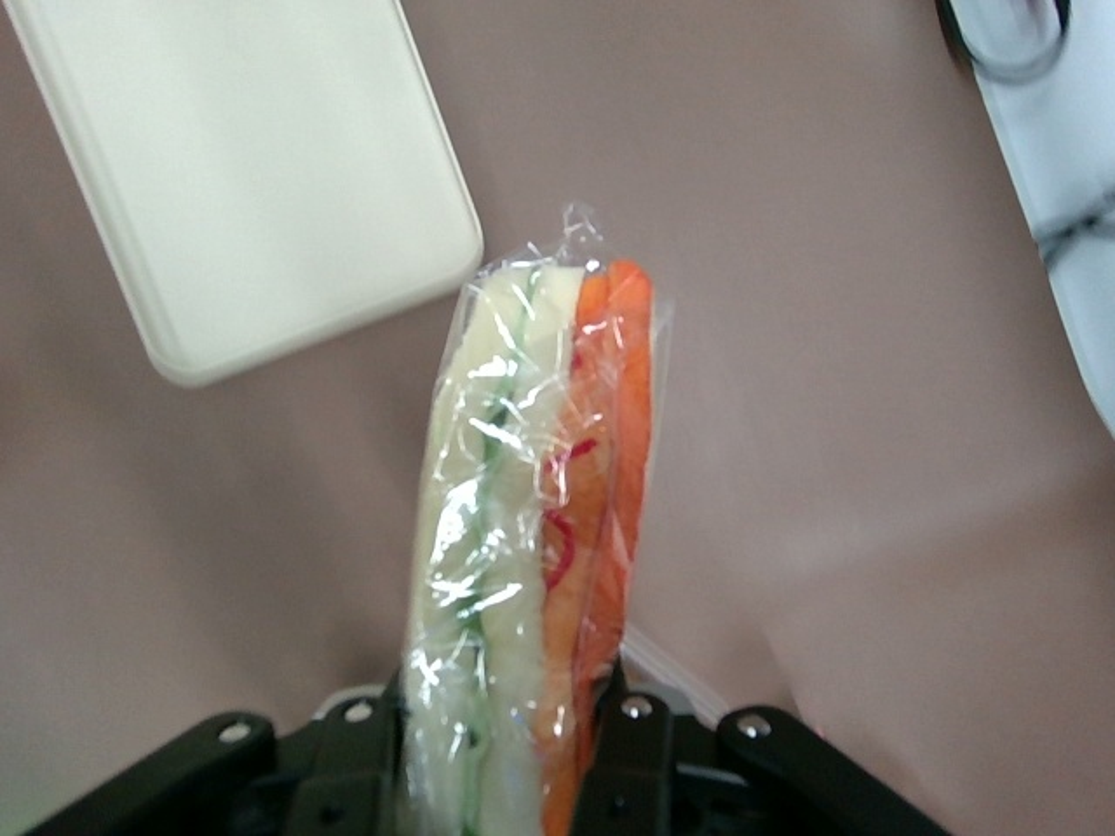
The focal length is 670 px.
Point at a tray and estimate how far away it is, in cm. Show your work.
Position in the image: (244, 155)
Edges: (86, 200), (424, 71)
Size in the image = √((424 - 86)² + (200 - 71)²) = 362 px
Real size ≈ 27.0 cm
Depth = focal length × real size / size in the image = 670 × 27.0 / 362 = 50.0 cm
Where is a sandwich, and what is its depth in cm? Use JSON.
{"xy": [523, 559], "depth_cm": 13.5}
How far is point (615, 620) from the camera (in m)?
0.135
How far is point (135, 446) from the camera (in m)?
0.514
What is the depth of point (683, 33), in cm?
48.0
